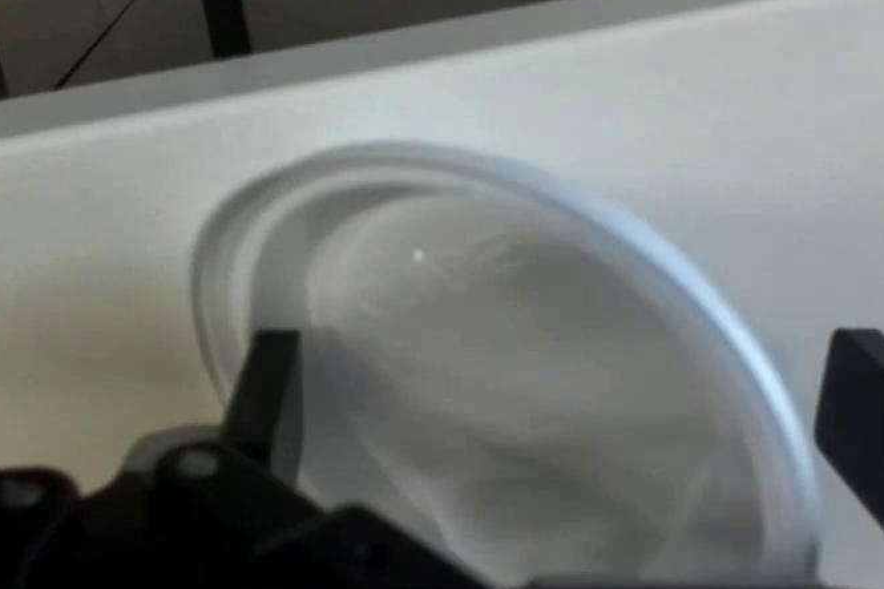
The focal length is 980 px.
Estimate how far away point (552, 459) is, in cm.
17.2
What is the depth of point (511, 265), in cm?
16.0
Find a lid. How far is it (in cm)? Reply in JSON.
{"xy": [548, 411], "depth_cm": 16.9}
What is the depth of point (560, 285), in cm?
16.1
